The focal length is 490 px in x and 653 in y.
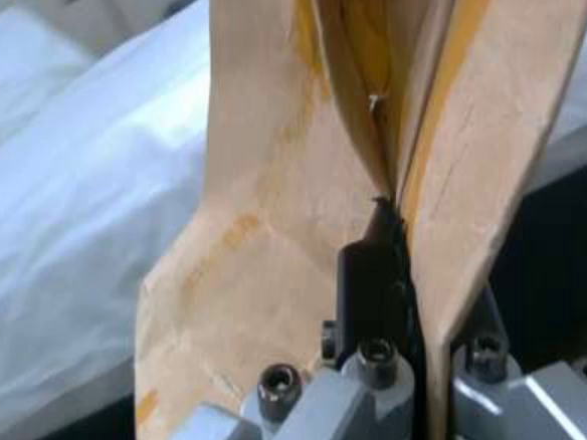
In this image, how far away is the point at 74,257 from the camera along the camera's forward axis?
21.22 inches

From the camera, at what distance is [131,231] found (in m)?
0.529

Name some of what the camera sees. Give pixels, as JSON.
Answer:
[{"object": "paper bag", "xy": [395, 72]}]

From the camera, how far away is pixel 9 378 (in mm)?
571

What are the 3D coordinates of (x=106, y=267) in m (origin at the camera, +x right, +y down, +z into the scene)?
(-0.193, 0.038, 0.539)

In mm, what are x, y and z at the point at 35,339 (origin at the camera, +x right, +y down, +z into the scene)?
(-272, 96, 559)

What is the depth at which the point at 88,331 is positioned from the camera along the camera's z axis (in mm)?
556

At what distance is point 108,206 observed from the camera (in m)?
0.528

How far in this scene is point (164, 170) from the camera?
1.686ft

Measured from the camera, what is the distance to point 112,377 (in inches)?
22.99

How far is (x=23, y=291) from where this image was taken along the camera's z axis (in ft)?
1.802
